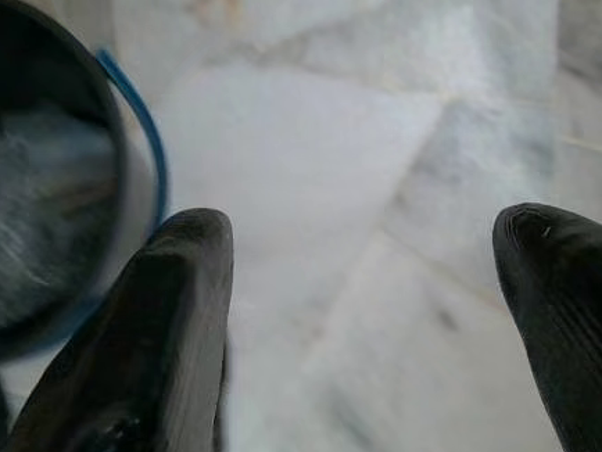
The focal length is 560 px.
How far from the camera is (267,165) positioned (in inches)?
26.32

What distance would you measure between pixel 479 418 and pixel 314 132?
38.7 cm

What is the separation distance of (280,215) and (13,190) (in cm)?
28.7

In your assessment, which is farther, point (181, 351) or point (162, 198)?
point (162, 198)

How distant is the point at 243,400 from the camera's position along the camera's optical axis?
0.655 meters

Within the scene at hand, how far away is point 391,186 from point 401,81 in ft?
0.433

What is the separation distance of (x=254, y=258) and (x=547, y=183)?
36.8 centimetres

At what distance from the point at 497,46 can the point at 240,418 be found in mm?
546

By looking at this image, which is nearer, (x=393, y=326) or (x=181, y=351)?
(x=181, y=351)

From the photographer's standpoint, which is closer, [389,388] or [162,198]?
[162,198]

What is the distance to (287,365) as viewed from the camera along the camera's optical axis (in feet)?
2.164

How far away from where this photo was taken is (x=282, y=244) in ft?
2.183

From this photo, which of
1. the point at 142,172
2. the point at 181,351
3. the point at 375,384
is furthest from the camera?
the point at 375,384

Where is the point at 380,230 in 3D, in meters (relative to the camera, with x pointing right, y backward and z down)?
(0.095, -0.673, 0.006)

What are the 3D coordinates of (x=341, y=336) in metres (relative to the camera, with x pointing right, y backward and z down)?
(0.047, -0.665, 0.129)

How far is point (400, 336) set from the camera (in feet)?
2.193

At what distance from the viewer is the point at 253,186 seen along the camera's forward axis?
666mm

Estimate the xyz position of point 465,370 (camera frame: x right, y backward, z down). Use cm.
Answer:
(19.3, -67.0, 17.0)

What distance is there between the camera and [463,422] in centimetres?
66.7

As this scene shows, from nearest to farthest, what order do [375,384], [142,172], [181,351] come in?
[181,351]
[142,172]
[375,384]

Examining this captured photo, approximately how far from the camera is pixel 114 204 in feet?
1.246

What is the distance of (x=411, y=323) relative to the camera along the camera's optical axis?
67.0 cm

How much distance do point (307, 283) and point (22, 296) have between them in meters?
0.307
